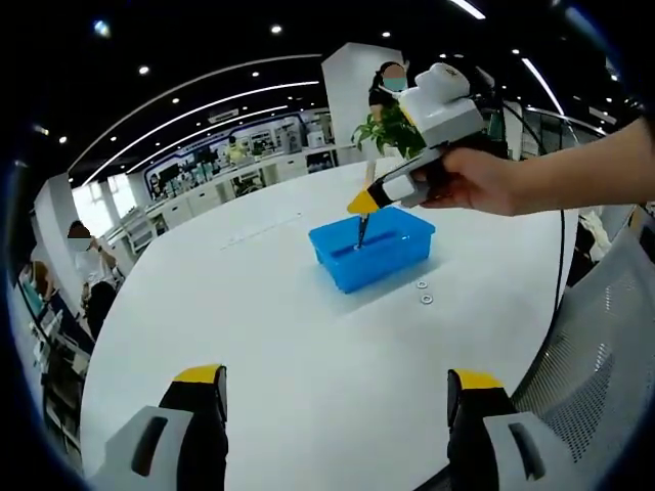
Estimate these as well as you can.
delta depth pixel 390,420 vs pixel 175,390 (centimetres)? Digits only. 8.7
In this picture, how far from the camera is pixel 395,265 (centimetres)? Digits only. 30.3
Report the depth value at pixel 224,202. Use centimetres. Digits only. 243.8
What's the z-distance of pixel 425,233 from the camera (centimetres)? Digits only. 29.6
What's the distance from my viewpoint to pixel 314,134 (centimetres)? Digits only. 285.7
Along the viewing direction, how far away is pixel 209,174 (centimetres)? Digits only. 391.8
